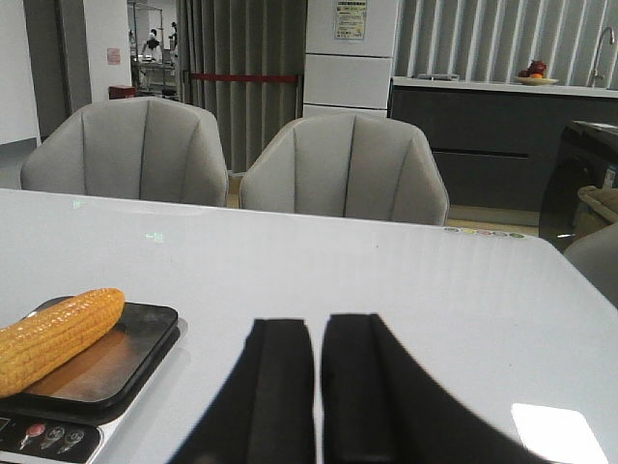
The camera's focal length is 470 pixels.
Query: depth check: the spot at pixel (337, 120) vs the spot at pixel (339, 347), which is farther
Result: The spot at pixel (337, 120)
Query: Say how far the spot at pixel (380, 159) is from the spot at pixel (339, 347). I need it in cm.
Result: Around 106.4 cm
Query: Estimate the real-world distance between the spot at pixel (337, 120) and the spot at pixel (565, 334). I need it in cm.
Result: Around 77.6 cm
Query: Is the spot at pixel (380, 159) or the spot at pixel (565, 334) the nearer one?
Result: The spot at pixel (565, 334)
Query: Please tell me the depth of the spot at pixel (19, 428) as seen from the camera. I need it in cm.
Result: Around 33.5 cm
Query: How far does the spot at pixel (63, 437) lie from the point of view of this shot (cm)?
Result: Around 33.0 cm
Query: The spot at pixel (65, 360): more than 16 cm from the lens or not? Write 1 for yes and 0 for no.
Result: 1
